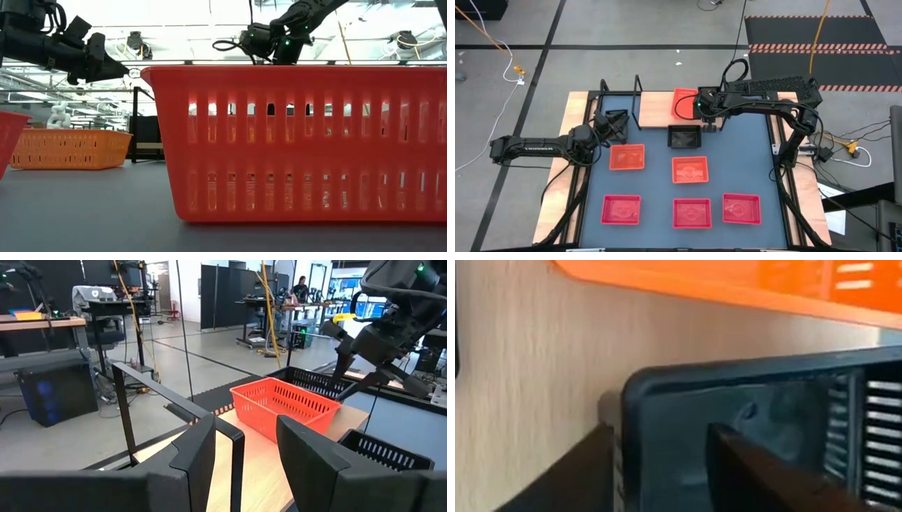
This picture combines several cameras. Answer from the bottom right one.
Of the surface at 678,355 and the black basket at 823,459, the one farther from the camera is the black basket at 823,459.
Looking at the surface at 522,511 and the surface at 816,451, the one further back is the surface at 816,451.
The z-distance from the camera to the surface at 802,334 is 8.4 inches.
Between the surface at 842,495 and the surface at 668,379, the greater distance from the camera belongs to the surface at 668,379.
